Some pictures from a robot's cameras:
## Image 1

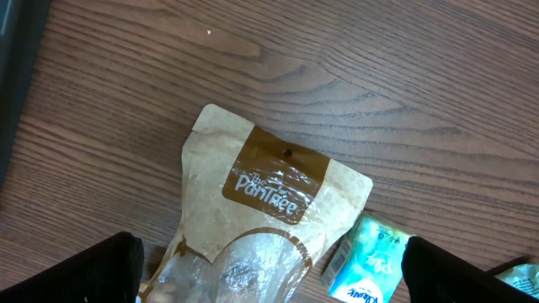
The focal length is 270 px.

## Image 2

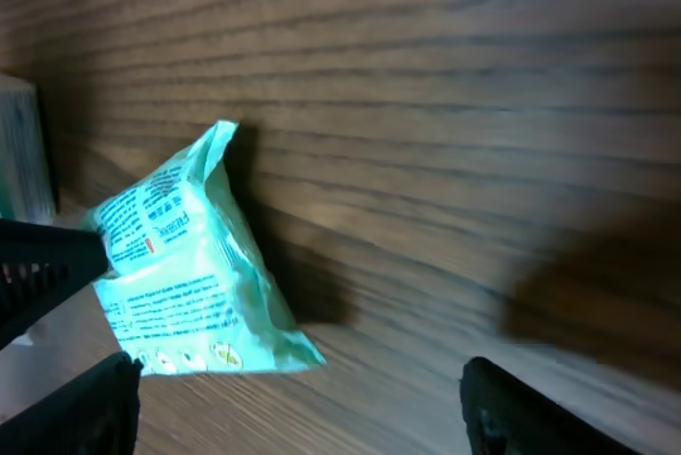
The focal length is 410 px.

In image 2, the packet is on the left.
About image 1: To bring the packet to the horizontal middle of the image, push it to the left.
